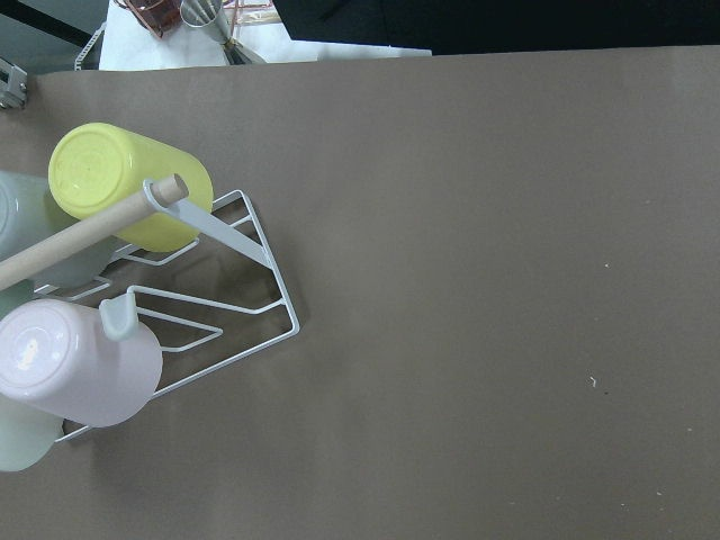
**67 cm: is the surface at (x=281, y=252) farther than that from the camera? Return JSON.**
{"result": false}

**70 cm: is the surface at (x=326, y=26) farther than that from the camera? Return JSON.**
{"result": false}

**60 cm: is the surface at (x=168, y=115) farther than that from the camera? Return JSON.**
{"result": false}

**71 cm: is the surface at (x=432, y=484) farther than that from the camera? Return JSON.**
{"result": false}

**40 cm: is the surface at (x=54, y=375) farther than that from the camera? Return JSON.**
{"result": false}

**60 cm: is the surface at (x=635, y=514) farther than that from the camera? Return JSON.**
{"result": false}

